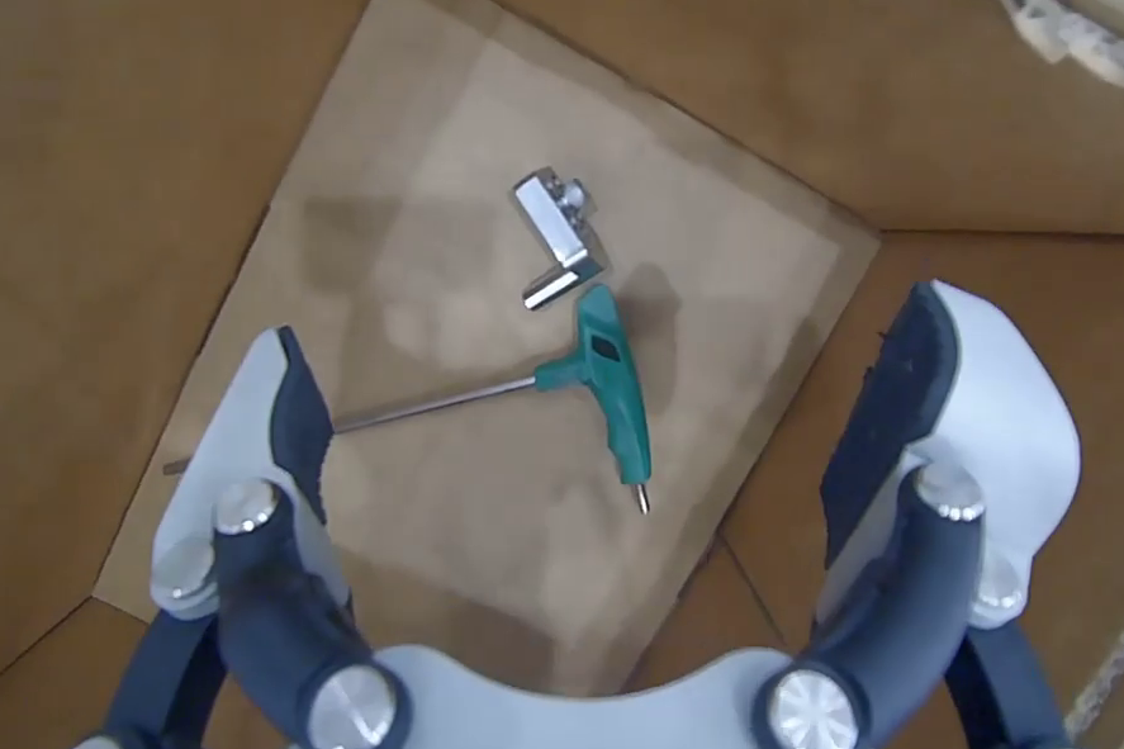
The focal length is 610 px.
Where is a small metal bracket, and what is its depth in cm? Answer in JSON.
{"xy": [555, 208], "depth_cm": 21.8}
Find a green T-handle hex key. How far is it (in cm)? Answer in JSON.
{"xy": [601, 365], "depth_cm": 22.3}
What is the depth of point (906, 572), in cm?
6.6
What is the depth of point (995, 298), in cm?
17.9
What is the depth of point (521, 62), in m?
0.220
